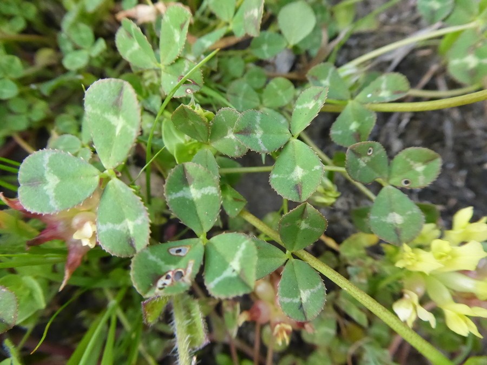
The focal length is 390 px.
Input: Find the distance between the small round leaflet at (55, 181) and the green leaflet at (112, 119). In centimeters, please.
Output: 1.4 centimetres or so.
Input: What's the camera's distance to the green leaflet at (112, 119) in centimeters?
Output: It's about 6.4 centimetres away.
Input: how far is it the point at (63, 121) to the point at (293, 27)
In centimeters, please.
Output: Looks like 5.9 centimetres.
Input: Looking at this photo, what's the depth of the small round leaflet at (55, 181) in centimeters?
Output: It's about 6.5 centimetres away.
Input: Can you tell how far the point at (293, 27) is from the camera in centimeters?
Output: Somewhere near 9.0 centimetres.
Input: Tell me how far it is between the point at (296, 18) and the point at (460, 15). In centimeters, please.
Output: Around 3.7 centimetres, point to point.
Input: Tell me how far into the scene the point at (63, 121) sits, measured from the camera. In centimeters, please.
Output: About 9.5 centimetres from the camera.
